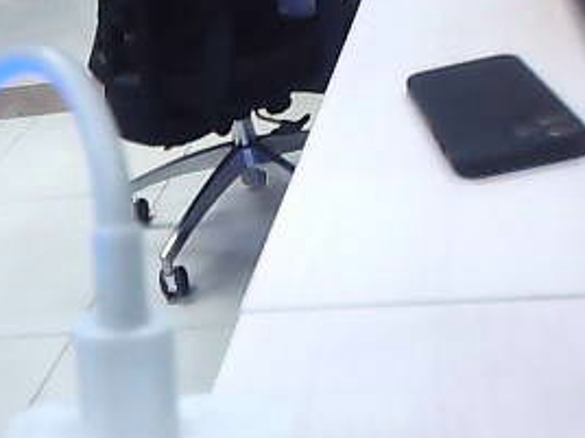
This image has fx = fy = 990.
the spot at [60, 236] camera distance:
89.1 in.
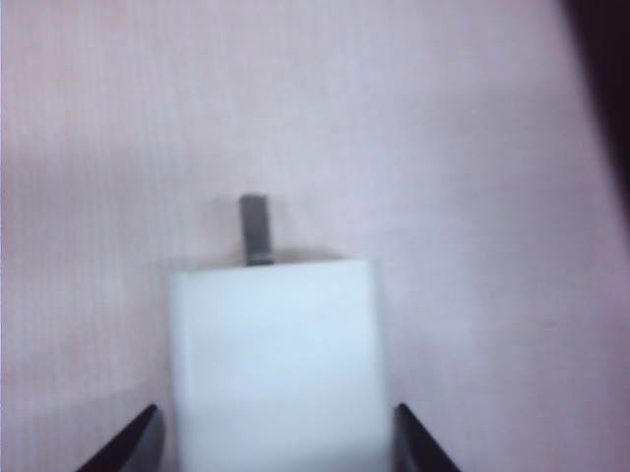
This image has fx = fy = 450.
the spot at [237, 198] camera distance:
4.7 in.
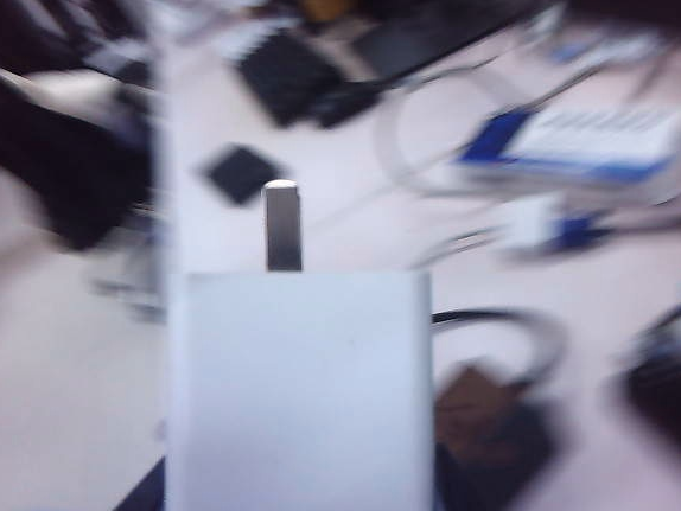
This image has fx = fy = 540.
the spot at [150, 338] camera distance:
76.8 in.
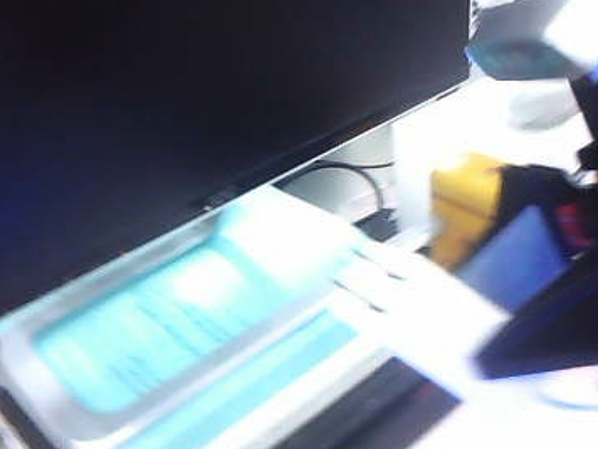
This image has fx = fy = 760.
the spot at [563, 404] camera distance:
22.2 in.
